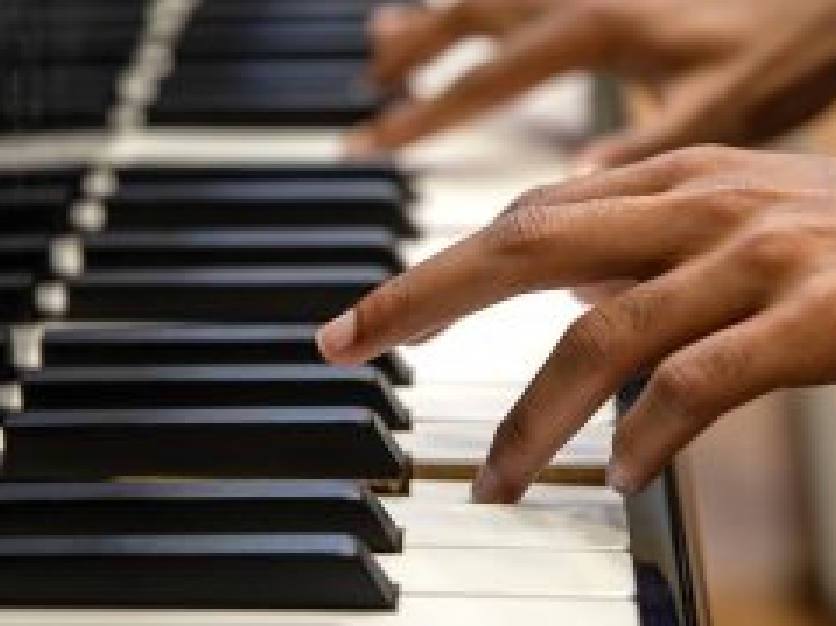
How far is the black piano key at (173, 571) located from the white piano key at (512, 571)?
7.1cm
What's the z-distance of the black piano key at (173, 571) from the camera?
70.8cm
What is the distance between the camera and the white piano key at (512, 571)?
72.2cm
